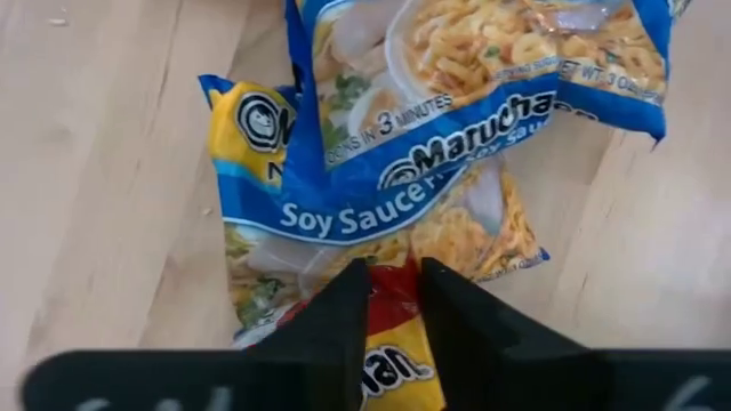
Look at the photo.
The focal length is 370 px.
The range from the camera to the blue Soy Sauce packet at (458, 126) is 102 mm.
Measured point to point, the spot at pixel (394, 158) and the blue Soy Sauce packet at (458, 126) are 20 mm apart.
In this image, the spot at pixel (451, 372) is behind the spot at pixel (498, 389) by roughly 21 mm.
Seen from the camera, the spot at pixel (284, 78) lies at a depth of 168 mm.
